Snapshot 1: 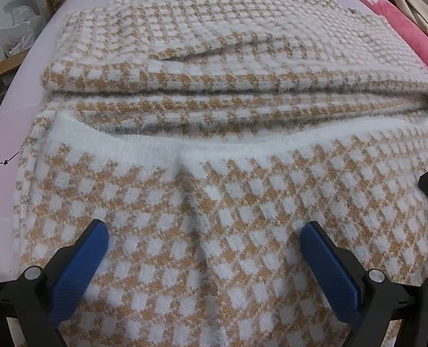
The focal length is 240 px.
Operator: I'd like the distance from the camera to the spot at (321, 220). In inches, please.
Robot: roughly 4.0 inches
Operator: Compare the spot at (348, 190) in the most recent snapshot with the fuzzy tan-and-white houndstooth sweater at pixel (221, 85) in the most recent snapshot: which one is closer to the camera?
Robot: the spot at (348, 190) in the most recent snapshot
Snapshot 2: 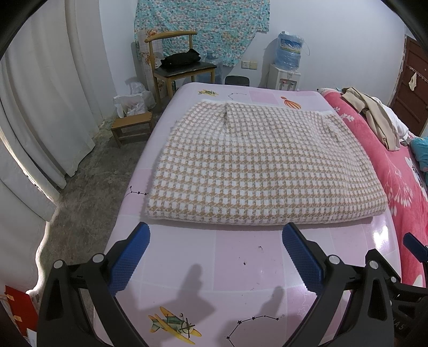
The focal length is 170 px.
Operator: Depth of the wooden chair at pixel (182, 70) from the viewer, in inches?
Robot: roughly 36.5 inches
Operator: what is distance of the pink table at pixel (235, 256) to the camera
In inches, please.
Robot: roughly 7.8 inches
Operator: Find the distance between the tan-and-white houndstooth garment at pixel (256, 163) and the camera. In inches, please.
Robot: roughly 9.2 inches
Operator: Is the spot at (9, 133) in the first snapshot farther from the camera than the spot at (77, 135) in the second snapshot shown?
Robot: nope
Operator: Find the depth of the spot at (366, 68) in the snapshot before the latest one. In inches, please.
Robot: roughly 5.7 inches
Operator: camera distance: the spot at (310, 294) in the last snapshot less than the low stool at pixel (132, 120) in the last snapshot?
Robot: yep
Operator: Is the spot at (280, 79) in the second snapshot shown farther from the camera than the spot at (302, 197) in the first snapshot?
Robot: yep
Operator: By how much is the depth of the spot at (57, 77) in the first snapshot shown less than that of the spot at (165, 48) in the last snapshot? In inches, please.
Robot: 43.7 inches
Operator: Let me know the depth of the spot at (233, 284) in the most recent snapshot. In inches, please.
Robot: roughly 6.9 inches
